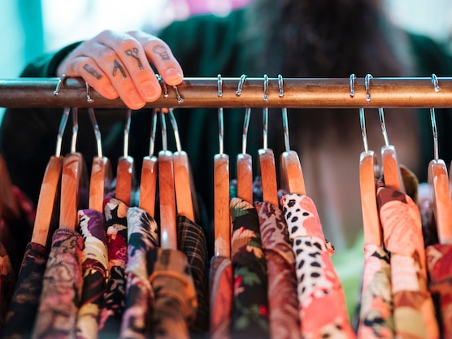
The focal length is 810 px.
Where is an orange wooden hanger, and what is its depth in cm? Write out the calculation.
Position in the image: (222, 193)
Opposite edges: (219, 76), (222, 255)
Size in pixels = √((222 - 219)² + (255 - 76)²) = 179 px
True size ≈ 16.6 cm
Distance from the camera = focal length · true size / size in pixels = 810 · 16.6 / 179 = 75.1 cm
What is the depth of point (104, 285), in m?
0.69
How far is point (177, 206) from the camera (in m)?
0.75
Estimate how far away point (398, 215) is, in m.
0.71
